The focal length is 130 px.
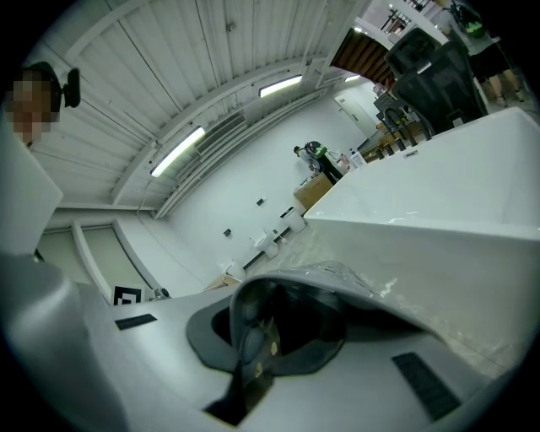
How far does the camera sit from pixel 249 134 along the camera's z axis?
283.7 cm

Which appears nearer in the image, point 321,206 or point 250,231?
point 321,206

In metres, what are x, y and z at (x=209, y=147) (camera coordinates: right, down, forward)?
(-1.350, -1.546, 2.447)

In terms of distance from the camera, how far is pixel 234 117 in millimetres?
2277

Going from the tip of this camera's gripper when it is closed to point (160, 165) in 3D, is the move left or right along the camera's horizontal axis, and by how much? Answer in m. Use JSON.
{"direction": "left", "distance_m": 1.843}

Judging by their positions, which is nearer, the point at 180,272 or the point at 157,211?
the point at 180,272

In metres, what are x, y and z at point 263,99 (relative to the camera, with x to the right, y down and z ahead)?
(-0.180, -2.839, 2.415)

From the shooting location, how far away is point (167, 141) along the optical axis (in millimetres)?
1661

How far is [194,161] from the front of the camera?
102.98 inches

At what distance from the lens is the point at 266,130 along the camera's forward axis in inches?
125.42

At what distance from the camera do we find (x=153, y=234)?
2.180 meters

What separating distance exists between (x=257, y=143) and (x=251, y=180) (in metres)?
1.085

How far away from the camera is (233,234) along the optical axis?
10.314 feet

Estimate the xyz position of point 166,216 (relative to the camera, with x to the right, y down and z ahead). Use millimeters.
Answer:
(-2895, -32, 2971)

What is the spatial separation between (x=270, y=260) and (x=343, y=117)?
512.3cm

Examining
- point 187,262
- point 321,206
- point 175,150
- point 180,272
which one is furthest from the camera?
point 187,262

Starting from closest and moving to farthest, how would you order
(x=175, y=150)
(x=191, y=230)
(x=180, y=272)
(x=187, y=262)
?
(x=175, y=150), (x=180, y=272), (x=187, y=262), (x=191, y=230)

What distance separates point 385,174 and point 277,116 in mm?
3428

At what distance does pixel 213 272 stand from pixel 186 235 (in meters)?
1.220

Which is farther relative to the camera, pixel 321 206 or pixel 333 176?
pixel 333 176

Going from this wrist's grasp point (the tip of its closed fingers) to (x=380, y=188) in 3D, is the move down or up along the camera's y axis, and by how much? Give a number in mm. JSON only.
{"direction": "up", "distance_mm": 202}

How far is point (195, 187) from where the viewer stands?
3042 millimetres

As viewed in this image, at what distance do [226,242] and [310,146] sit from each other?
301.4 centimetres

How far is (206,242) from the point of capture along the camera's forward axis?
3078mm

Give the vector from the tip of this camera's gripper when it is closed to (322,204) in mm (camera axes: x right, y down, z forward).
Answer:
(442, -162, 926)

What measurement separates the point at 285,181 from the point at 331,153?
62.55 inches

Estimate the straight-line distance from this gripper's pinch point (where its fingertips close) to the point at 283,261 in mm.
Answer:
2099
